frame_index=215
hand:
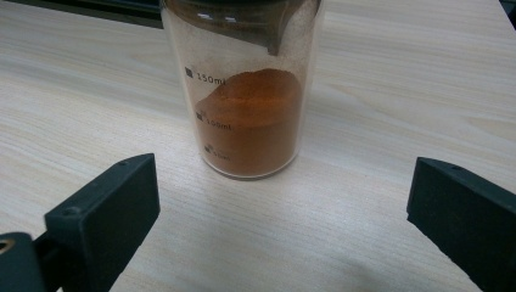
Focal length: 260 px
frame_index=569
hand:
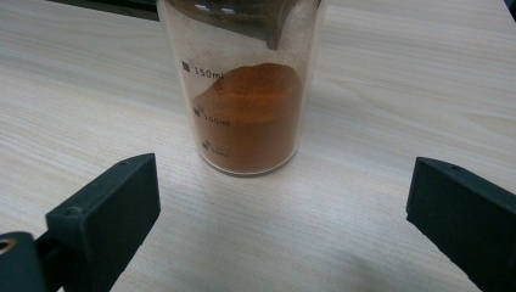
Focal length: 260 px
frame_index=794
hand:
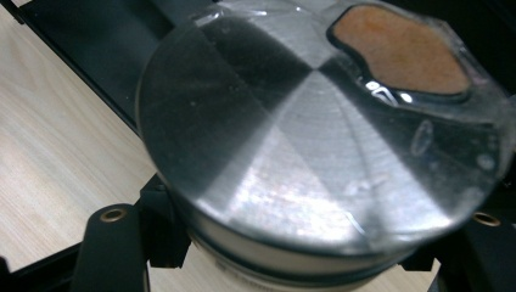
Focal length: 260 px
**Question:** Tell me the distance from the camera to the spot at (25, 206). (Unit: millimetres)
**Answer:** 284

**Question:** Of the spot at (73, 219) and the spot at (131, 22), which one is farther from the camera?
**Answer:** spot at (131, 22)

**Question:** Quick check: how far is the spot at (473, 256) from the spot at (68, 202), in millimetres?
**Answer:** 353

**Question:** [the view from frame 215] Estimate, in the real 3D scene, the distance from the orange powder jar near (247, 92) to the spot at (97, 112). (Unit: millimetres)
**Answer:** 145

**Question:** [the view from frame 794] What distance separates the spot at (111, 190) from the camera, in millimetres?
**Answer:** 309

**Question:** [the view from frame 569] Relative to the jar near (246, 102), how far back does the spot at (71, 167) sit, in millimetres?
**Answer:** 43

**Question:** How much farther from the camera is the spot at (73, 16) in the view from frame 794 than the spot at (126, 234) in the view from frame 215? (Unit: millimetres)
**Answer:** 255

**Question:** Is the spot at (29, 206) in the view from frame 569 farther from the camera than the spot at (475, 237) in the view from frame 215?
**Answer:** Yes

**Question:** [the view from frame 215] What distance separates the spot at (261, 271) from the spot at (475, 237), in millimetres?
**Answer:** 92

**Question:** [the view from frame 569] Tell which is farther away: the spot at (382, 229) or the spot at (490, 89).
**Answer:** spot at (490, 89)

